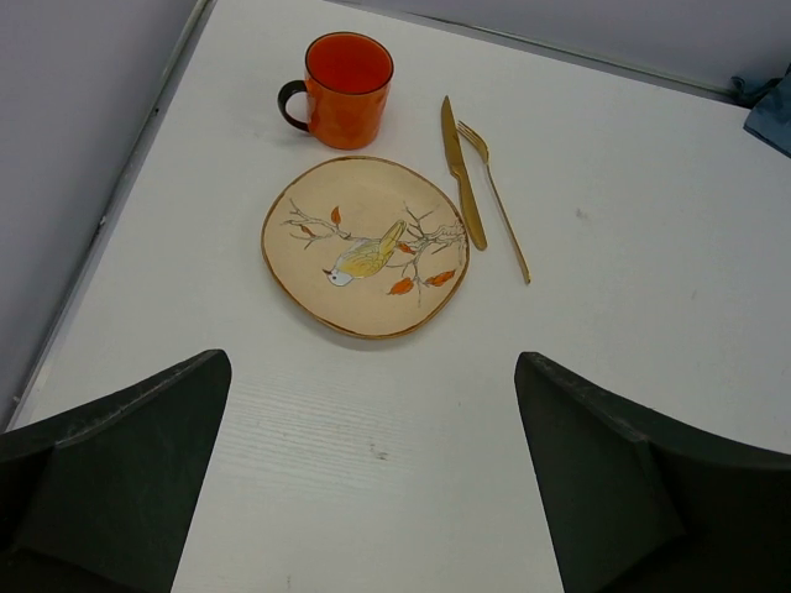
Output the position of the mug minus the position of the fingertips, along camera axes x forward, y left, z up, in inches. (13.9, 1.5, 10.5)
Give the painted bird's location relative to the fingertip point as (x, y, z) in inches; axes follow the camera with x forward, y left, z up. (13.0, 0.7, 2.5)
